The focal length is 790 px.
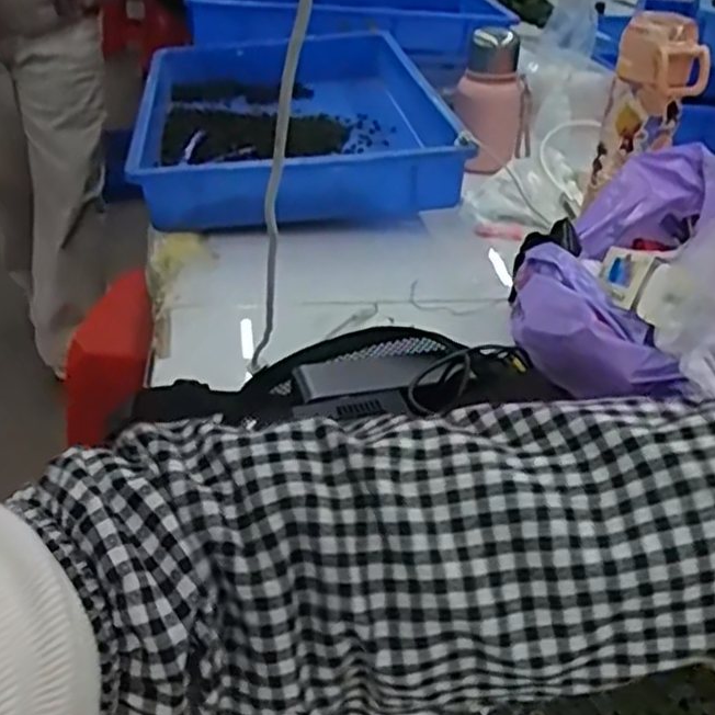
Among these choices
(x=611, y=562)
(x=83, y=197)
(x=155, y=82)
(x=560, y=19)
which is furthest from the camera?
(x=83, y=197)

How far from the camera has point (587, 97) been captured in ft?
3.743

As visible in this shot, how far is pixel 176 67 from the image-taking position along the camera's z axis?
1.153 metres

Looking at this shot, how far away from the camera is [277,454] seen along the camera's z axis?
289 millimetres

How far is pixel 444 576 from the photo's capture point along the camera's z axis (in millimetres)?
268

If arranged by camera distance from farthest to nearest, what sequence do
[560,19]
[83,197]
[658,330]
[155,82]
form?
[83,197], [560,19], [155,82], [658,330]

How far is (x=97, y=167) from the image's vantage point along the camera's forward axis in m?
1.669

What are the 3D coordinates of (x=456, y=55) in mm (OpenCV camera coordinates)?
(160, -486, 1286)

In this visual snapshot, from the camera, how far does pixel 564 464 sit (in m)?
0.286

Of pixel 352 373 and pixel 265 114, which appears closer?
pixel 352 373

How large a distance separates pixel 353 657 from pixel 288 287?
690 millimetres

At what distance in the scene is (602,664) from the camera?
0.273 meters

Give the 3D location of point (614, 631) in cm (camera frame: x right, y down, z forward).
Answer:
(8.7, 9.3, 26.5)

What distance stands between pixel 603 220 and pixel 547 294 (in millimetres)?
161

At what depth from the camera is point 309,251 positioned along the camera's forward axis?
915mm

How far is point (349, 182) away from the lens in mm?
853

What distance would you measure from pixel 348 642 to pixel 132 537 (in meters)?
0.084

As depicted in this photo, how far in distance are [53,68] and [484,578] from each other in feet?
4.993

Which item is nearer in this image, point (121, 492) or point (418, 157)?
point (121, 492)

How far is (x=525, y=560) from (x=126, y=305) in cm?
94.7

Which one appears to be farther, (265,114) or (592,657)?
(265,114)

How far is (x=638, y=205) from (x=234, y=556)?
1.898 feet

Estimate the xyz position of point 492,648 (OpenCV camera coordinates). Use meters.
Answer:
(0.046, 0.099, 0.266)
